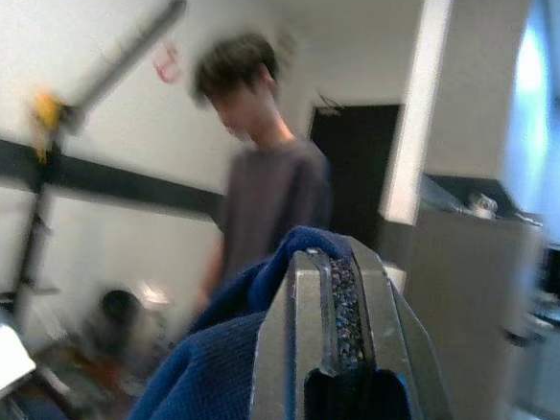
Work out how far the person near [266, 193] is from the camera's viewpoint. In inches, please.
38.4
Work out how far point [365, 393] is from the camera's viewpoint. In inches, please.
2.7
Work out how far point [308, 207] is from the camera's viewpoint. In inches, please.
36.8
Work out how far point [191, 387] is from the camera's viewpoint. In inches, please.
3.5
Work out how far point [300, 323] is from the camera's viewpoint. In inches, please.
2.8
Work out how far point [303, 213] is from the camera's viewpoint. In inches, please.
36.7
